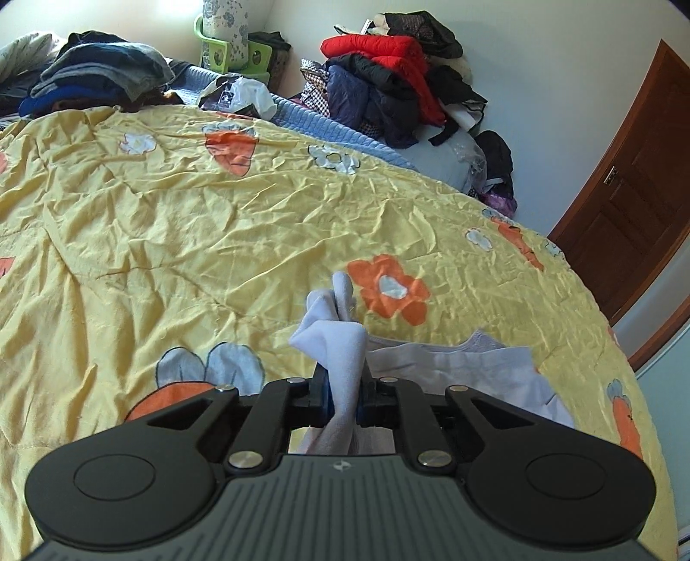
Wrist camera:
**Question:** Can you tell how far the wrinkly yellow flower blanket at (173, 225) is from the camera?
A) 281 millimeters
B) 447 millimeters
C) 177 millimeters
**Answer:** A

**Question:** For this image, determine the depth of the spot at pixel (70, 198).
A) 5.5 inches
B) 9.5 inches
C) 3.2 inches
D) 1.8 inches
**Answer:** B

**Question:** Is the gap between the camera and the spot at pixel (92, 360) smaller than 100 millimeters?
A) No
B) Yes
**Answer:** A

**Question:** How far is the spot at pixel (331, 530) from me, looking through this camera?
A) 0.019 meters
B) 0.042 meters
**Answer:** B

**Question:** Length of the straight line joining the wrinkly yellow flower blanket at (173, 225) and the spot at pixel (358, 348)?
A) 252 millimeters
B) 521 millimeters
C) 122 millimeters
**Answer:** A

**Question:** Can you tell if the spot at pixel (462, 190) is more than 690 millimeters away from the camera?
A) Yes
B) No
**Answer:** A

